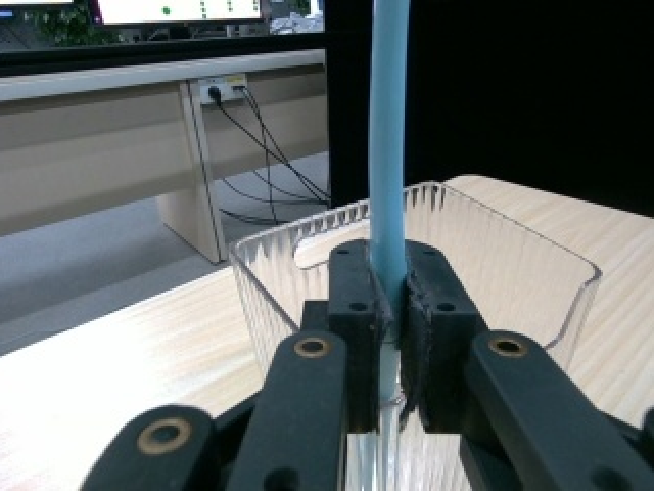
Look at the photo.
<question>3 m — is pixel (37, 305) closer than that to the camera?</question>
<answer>yes</answer>
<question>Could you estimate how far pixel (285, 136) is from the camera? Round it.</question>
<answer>175 cm</answer>
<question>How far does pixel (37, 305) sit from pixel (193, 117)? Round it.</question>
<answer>90 cm</answer>
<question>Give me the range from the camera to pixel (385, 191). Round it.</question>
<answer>9 cm</answer>
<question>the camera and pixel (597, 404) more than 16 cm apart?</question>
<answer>yes</answer>
